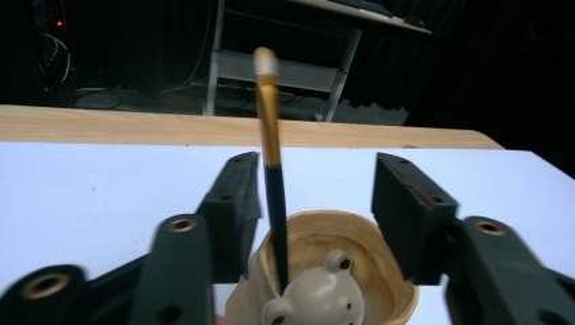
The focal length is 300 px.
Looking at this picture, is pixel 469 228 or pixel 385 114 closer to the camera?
pixel 469 228

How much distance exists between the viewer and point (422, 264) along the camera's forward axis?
8.0 centimetres

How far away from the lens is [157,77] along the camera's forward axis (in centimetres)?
139.4

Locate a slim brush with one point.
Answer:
[271, 163]

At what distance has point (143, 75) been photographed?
4.627ft

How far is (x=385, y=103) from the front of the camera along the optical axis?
2452 millimetres

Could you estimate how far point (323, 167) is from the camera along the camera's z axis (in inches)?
13.05

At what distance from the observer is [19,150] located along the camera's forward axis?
0.792 feet

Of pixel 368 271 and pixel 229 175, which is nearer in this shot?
pixel 229 175

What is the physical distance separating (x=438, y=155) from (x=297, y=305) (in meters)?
0.405

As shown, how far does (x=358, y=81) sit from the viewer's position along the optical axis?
7.420 feet

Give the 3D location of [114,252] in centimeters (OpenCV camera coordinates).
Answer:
(-11.5, 5.9, 19.4)

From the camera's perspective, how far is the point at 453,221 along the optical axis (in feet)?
0.246

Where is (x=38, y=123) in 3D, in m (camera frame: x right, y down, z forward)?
(-0.255, -0.040, 0.298)

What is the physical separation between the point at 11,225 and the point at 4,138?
0.426 ft

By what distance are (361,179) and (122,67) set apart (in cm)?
148.2

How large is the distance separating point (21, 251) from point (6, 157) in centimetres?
10.0

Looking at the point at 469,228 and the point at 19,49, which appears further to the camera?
the point at 19,49
